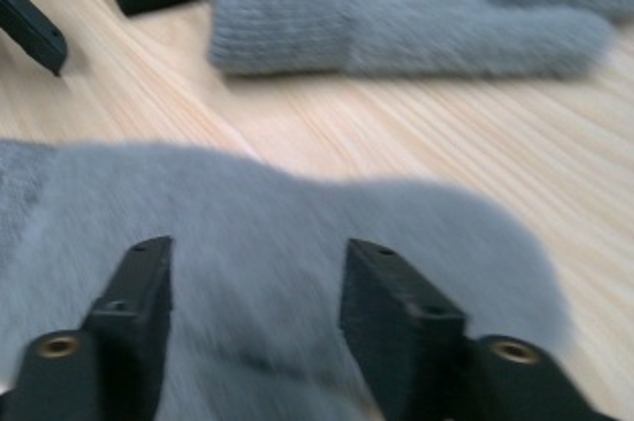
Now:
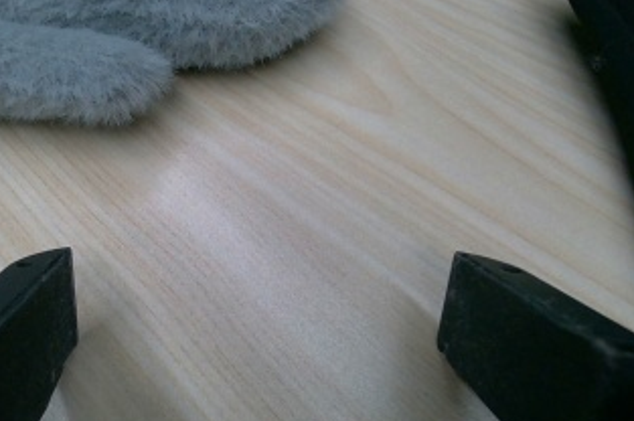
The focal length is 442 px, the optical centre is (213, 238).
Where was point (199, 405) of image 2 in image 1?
out of view
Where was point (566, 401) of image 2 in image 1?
on the gripper
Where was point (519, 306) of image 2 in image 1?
on the gripper
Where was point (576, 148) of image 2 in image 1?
out of view
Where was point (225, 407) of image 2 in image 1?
out of view
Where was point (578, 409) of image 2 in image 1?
on the gripper
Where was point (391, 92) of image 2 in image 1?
out of view
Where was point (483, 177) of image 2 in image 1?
out of view
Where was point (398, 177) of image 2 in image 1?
out of view
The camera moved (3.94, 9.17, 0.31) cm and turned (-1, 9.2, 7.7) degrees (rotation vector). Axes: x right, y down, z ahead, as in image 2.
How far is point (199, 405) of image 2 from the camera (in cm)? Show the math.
Same point in image 1: out of view, so can't triangulate
Estimated depth ~ 9.5 cm
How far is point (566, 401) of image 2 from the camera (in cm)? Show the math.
Same point in image 1: it moves with the camera, so can't triangulate
Estimated depth ~ 6.0 cm
